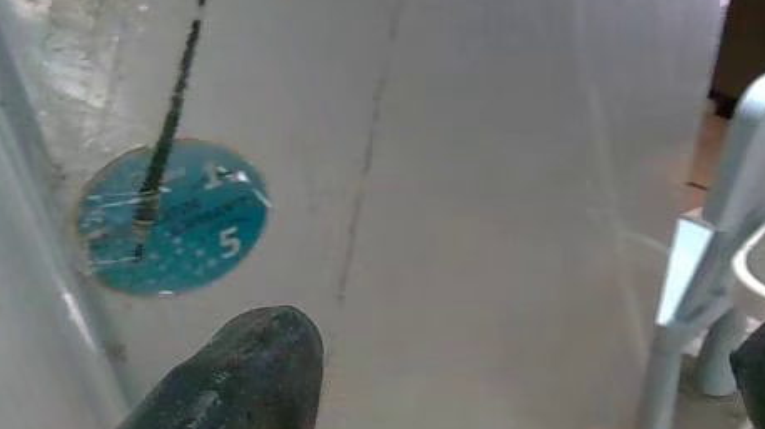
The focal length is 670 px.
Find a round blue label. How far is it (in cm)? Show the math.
Pixel: (166, 219)
Endpoints: (82, 240), (266, 194)
Size in pixels = sqrt((266 - 82)**2 + (240 - 194)**2) = 190 px
Physical size ~ 7.1 cm
Depth = focal length * physical size / size in pixels = 670 * 7.1 / 190 = 25.0 cm
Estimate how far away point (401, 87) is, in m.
0.305
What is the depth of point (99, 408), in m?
0.288
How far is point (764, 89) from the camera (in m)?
0.661
